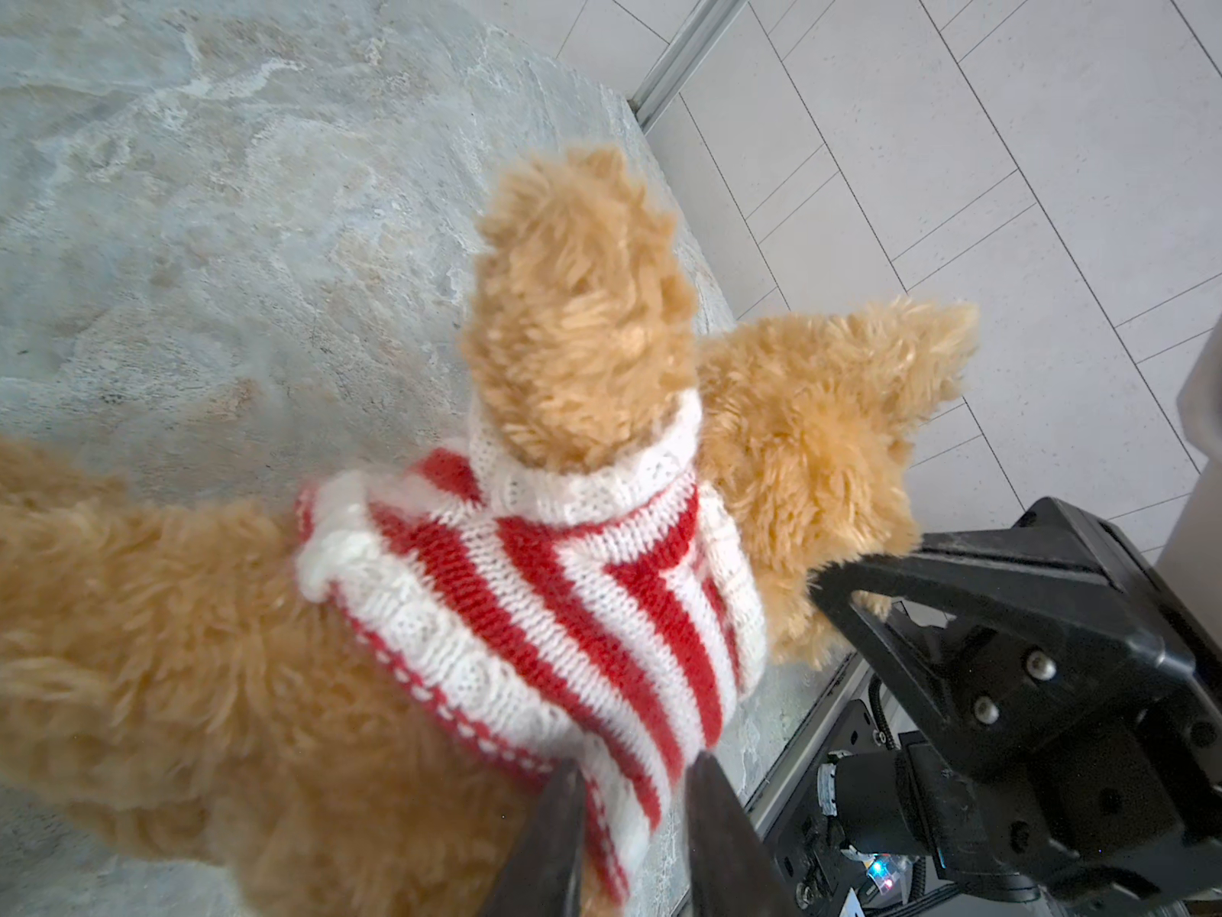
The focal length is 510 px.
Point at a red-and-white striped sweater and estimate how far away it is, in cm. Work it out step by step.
Location: (555, 603)
Edge pixels: (439, 721), (694, 458)
Size in the image = sqrt((694 - 439)^2 + (721 - 458)^2) = 366 px
Actual size: about 7.0 cm
Distance = focal length * actual size / size in the image = 510 * 7.0 / 366 = 9.8 cm
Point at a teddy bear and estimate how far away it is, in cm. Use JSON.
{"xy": [372, 632], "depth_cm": 9.2}
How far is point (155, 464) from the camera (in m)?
0.212
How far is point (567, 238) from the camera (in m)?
0.087
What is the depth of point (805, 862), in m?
0.357
